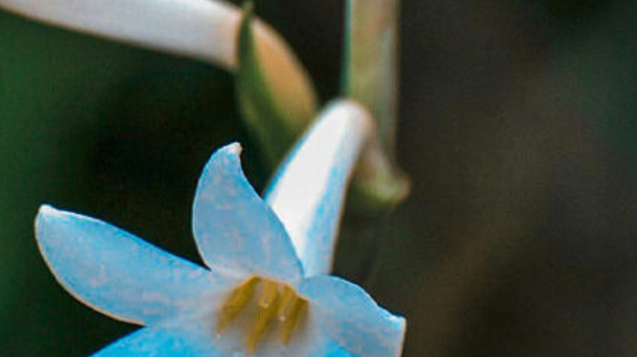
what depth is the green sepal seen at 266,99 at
~21.5 centimeters
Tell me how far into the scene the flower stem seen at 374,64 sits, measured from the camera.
~21.1 centimeters
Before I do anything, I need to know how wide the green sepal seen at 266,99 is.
~0.7 centimeters
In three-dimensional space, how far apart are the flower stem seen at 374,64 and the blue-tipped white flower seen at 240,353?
~3.5 centimeters
